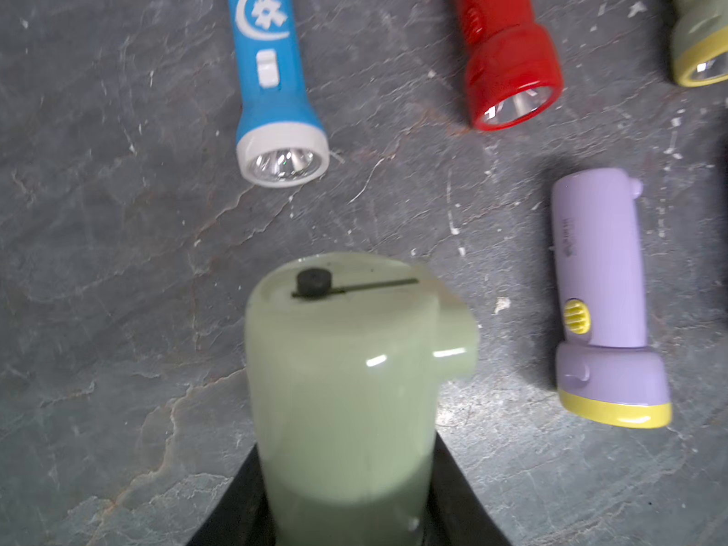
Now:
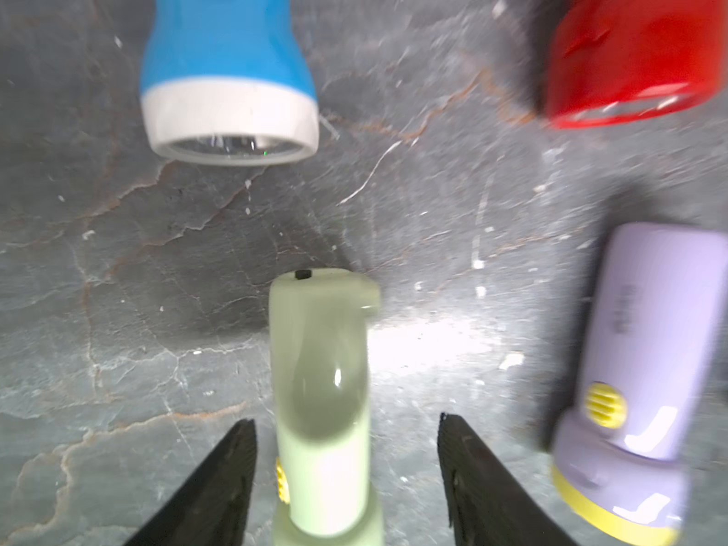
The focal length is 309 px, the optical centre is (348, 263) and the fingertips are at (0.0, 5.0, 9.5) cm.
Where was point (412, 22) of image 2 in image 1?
[379, 92]
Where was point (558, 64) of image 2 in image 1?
[468, 91]
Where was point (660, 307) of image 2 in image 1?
[587, 227]
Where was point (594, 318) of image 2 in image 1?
[556, 258]
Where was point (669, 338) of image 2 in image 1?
[601, 247]
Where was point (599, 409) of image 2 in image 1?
[573, 320]
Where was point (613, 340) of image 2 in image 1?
[567, 262]
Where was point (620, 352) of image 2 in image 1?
[573, 269]
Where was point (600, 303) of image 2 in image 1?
[556, 244]
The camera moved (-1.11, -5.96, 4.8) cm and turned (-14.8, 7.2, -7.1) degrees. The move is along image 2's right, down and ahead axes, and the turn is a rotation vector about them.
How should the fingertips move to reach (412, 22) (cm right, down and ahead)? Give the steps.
In image 1: (379, 92)
Lens distortion: small, but non-square pixels can throw off triangulation
Depth by eye ≈ 11.2 cm
Right of the camera ≈ 2.3 cm
Down from the camera ≈ -8.2 cm
Offset = (right, down, depth) - fingertips = (2.3, -8.2, 11.2) - (0.0, 5.0, 9.5) = (2.3, -13.2, 1.7) cm
Is that point where the fingertips would close? no
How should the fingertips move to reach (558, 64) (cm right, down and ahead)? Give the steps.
In image 1: (468, 91)
Lens distortion: small
With the camera's turn undone = (468, 91) rotated by (14.8, -7.2, 7.1) degrees = (472, -3)
Disparity in x = 472 - 558 = -86 px
Pixels from centre = 472 - 348 = 124 px
Depth = (focal length * move right - pixels from centre * move ahead) / disparity = (309 * (-1.11) - 124 * 4.8) / (-86) = (-342.99 - 595.2) / (-86) = -938.19 / (-86) = 10.9 cm
Right of the camera ≈ 7.5 cm
Down from the camera ≈ -6.6 cm
Offset = (right, down, depth) - fingertips = (7.5, -6.6, 10.9) - (0.0, 5.0, 9.5) = (7.5, -11.6, 1.4) cm
Is that point where the fingertips would close? no
